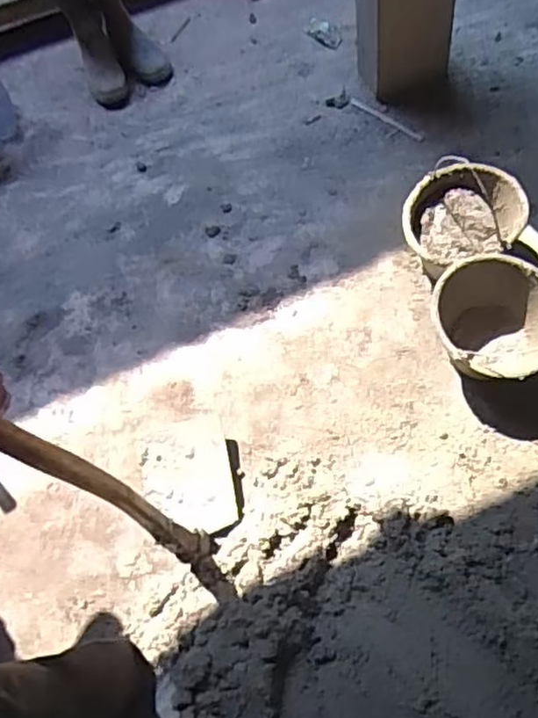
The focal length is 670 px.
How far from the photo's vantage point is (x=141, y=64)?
188.0 cm

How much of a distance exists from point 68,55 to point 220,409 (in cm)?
109.6

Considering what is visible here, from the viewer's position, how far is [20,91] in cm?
191.6

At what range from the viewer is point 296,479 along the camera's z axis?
1275 mm

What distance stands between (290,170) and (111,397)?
2.182ft

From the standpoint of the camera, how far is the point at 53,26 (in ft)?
5.992

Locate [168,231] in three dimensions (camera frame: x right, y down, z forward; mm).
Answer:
(-218, -289, 1596)

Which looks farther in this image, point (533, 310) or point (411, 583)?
point (533, 310)

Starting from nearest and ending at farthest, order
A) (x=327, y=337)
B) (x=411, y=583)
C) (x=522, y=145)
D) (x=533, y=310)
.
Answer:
(x=411, y=583) → (x=533, y=310) → (x=327, y=337) → (x=522, y=145)

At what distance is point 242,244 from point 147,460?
1.734 ft

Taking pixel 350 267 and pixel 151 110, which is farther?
pixel 151 110

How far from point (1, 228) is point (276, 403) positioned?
2.657 ft

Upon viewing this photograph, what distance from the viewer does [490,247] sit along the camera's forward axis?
130.0cm

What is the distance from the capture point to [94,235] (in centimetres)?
162.9

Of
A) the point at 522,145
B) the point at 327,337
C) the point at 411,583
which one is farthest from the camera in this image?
the point at 522,145

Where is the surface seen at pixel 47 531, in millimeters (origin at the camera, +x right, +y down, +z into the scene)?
(-408, 329, 1339)

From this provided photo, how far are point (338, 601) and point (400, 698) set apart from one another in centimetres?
18.5

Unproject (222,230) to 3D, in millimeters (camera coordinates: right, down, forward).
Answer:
(-96, -290, 1575)

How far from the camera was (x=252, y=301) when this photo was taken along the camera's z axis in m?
1.497

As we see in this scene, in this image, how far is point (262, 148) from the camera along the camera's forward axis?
1.650 metres

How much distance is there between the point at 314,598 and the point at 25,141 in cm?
132.2

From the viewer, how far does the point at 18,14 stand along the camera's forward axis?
185.2cm
